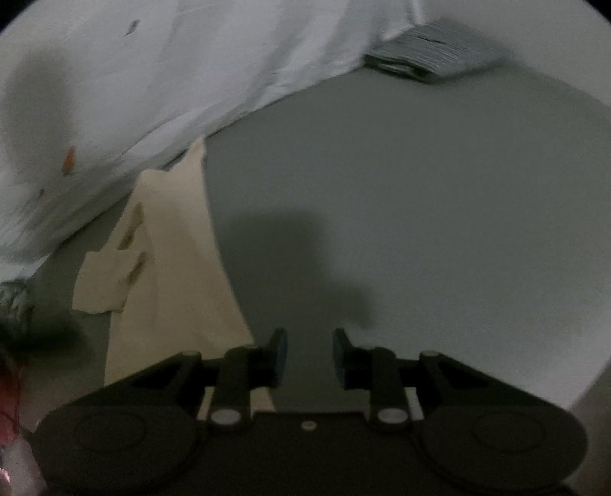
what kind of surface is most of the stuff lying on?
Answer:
It's a smooth, plain grey surface.
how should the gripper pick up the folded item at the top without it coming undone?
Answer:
Pinch all the layers together and lift slowly.
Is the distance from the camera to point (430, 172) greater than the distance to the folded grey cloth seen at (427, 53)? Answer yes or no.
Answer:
no
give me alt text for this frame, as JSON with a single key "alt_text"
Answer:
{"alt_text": "Dim wrist-camera view of a beige cloth lying on a grey surface, with a folded grey cloth near the top and the dark gripper at the bottom"}
